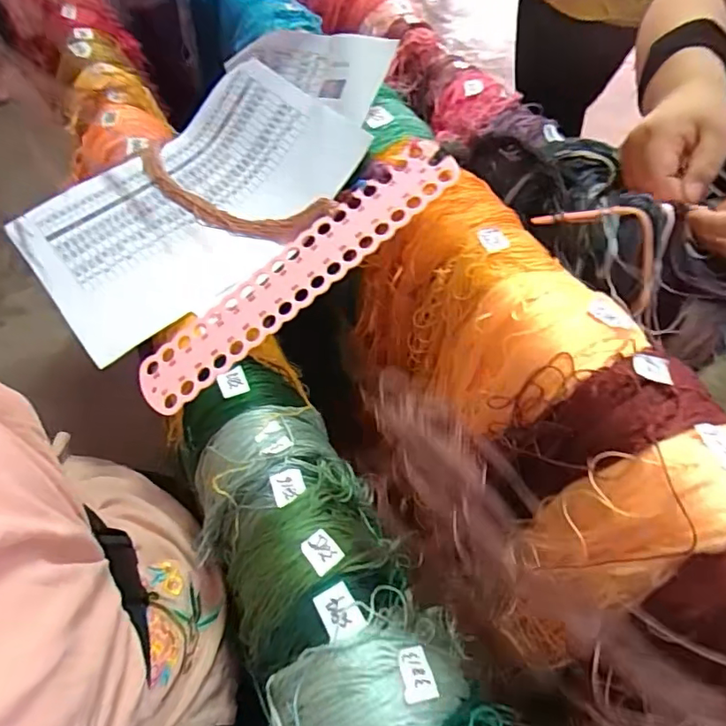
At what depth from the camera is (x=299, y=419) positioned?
1.272 ft

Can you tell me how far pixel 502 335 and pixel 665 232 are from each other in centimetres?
17.0

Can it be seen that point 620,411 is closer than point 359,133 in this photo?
Yes

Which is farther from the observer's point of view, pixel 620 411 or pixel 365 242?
pixel 365 242

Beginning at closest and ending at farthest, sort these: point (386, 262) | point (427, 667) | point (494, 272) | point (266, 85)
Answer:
point (427, 667) → point (494, 272) → point (386, 262) → point (266, 85)

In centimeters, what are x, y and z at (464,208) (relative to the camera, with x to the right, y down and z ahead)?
(7.5, -11.4, 38.8)

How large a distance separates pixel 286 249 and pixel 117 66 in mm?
430

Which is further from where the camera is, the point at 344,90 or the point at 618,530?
the point at 344,90

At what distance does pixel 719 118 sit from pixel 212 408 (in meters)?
0.458

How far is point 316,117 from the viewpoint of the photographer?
48.3 centimetres

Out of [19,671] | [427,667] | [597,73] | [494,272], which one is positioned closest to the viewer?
[19,671]

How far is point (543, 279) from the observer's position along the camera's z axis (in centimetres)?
34.8

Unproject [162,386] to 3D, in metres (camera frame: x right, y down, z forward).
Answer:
(-0.153, 0.018, 0.404)

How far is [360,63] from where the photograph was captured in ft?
1.499

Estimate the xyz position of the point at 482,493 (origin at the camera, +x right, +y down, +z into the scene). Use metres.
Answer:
(0.058, 0.063, 0.255)

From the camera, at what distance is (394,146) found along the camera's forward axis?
1.427ft

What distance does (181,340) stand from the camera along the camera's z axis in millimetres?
416

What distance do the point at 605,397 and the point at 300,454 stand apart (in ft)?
0.636

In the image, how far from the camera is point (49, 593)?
0.243 meters

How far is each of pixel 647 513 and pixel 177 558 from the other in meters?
0.325

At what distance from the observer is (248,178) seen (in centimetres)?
49.5

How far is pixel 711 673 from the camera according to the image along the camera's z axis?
25.5 cm

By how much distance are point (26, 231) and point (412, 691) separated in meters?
0.492
